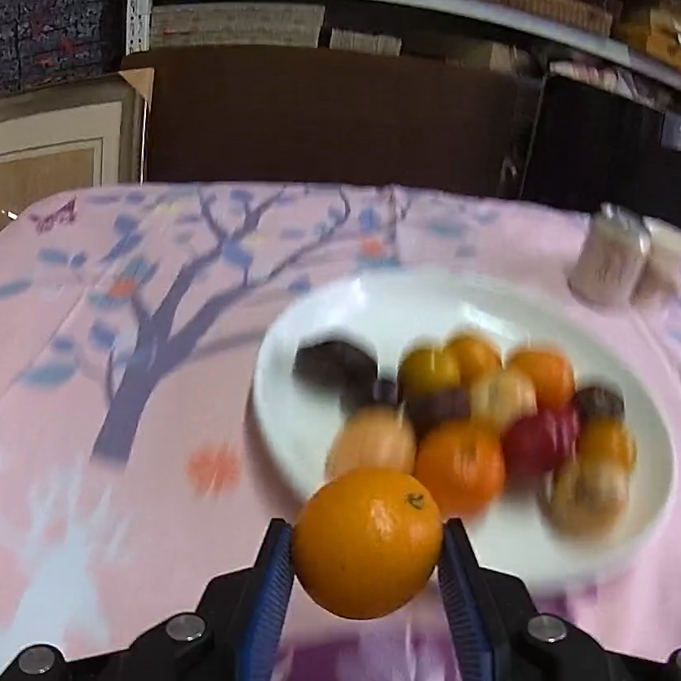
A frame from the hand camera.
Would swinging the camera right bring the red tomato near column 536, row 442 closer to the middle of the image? yes
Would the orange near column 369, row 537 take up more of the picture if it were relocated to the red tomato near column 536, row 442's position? no
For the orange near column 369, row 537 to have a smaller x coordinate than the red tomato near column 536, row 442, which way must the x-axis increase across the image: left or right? right
